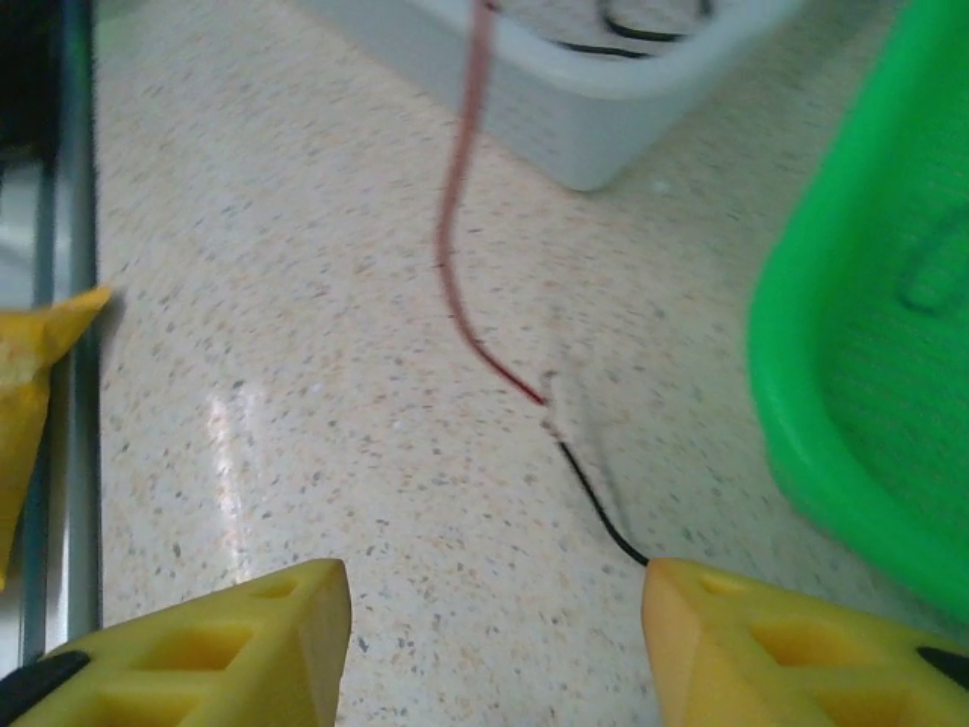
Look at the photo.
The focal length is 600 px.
In this shot, the vertical image direction of the white basket located at <573, 112> with respect to the green basket located at <859, 318> is up.
To place the green basket located at <859, 318> at the white basket located at <573, 112>, the robot would have to move it horizontally to the left in the image.
